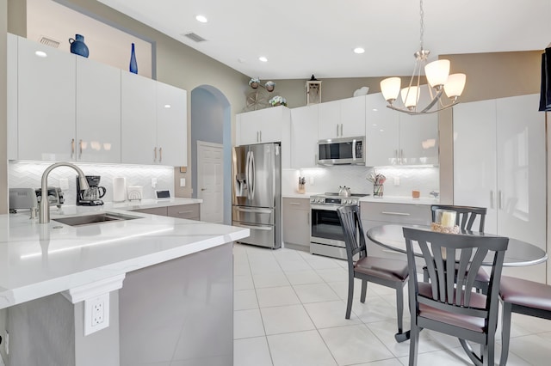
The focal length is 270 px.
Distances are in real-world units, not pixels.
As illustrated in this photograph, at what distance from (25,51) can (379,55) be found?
3.88m

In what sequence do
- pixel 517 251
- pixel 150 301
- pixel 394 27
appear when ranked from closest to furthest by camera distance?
pixel 150 301, pixel 517 251, pixel 394 27

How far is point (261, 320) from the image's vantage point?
89.5 inches

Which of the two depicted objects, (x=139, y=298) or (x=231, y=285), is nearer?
(x=139, y=298)

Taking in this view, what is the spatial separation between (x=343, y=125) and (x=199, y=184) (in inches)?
124

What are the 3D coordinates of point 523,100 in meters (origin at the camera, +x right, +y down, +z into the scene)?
(2.64, -0.88, 2.88)

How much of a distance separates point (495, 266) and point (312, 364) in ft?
3.99

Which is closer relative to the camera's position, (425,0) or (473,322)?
(473,322)

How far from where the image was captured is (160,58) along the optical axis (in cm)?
355

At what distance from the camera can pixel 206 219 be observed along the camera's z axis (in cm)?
568

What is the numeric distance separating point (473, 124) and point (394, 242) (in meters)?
2.20

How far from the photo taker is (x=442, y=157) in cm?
334

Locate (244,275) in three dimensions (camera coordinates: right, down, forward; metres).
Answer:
(-0.37, 1.14, 3.31)

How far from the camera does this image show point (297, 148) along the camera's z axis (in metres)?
4.55

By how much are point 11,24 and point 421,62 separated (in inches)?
176

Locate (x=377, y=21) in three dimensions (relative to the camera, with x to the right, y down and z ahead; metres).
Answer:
(1.11, -1.76, 2.93)

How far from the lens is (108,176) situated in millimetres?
3146

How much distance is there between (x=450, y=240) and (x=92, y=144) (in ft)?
10.3

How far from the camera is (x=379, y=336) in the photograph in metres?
2.05

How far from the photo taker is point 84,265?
0.85m

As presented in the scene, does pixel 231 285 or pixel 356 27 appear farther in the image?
pixel 356 27

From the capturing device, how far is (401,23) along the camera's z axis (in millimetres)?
2934

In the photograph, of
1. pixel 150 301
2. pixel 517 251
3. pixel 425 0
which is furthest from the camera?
pixel 425 0
